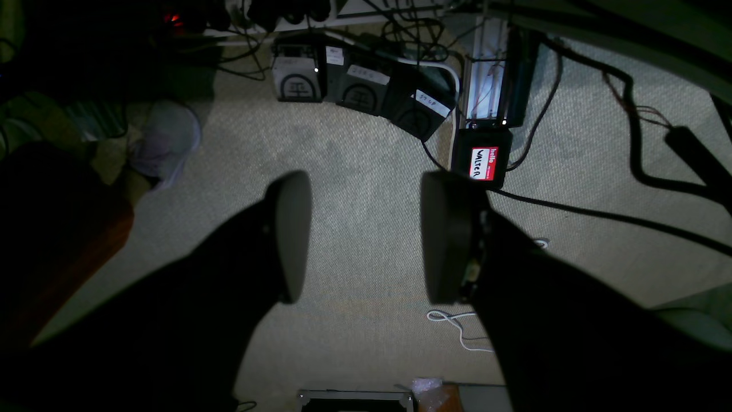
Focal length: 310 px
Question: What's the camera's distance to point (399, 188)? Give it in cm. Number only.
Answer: 51.5

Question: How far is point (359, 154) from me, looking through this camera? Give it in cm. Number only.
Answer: 48.4

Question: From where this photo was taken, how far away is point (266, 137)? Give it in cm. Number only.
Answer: 47.8

